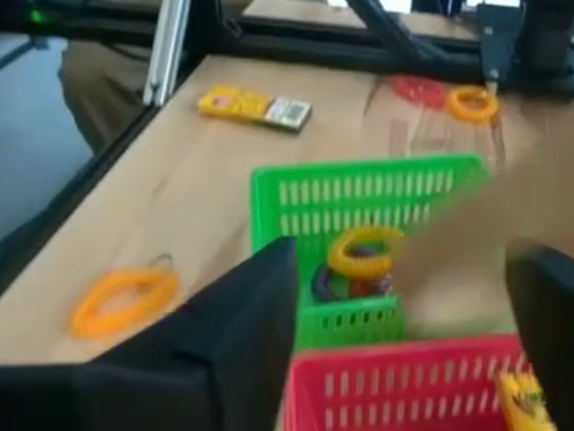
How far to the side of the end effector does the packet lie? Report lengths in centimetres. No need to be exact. 11 centimeters to the left
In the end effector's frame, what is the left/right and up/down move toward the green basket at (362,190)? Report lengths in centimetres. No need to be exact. 1 centimeter to the left and 8 centimeters down
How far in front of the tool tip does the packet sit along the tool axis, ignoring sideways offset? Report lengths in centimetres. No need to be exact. Approx. 35 centimeters
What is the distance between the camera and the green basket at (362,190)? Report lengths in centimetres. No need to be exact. Approx. 34 centimeters
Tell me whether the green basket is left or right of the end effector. Left
